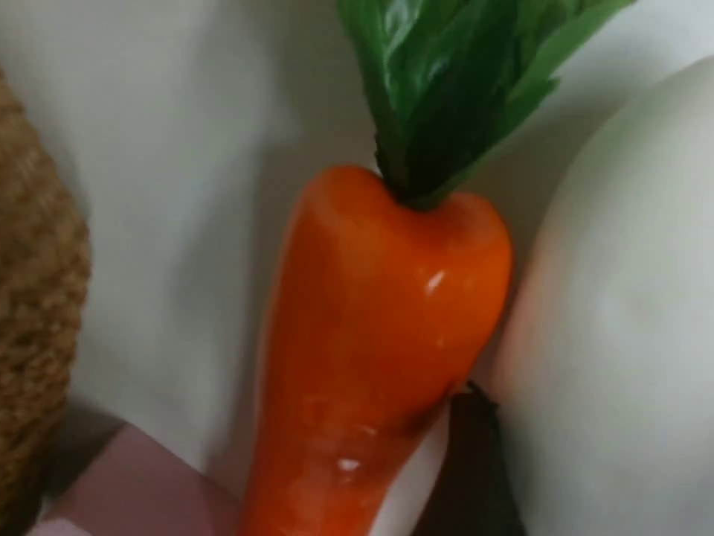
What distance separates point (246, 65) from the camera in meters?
0.133

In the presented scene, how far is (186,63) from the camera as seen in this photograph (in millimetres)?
135

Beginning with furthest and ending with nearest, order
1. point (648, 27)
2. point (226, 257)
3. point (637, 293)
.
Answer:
point (226, 257) → point (648, 27) → point (637, 293)

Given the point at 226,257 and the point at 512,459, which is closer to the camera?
the point at 512,459

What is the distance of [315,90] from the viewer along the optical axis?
13.2cm

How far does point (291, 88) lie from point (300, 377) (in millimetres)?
56

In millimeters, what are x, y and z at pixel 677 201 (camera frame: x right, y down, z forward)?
(47, -10, 95)

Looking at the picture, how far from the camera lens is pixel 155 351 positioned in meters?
0.151

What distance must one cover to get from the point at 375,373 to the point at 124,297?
66mm

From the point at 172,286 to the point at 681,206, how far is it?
10.1 centimetres

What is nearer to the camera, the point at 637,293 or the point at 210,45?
the point at 637,293

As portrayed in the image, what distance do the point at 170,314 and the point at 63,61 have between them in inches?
2.16

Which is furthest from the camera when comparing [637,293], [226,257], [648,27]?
[226,257]

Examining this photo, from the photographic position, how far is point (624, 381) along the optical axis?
3.90 inches

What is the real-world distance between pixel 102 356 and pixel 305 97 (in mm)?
74

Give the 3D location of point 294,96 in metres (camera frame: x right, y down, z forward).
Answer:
(-0.012, -0.034, 0.133)

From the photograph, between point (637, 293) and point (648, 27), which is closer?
point (637, 293)

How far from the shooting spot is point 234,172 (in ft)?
0.455

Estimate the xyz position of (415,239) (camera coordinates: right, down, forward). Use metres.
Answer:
(0.009, -0.005, 0.106)

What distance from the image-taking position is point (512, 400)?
0.111 metres

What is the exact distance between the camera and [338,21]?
12.8 centimetres

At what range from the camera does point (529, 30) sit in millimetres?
102
